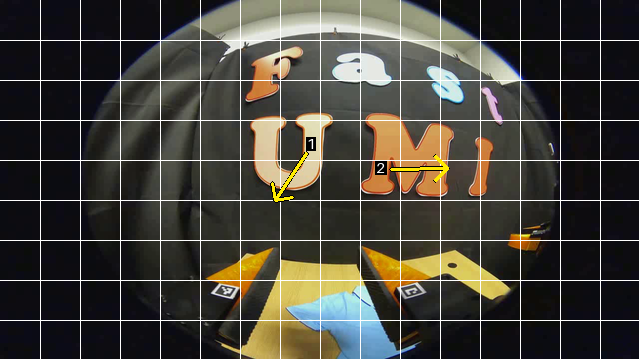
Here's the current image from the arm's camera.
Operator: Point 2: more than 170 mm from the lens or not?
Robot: Yes
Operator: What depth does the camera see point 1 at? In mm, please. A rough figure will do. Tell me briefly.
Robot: I'd say 621 mm.
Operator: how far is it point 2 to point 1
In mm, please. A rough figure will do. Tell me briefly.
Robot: Just about 673 mm.
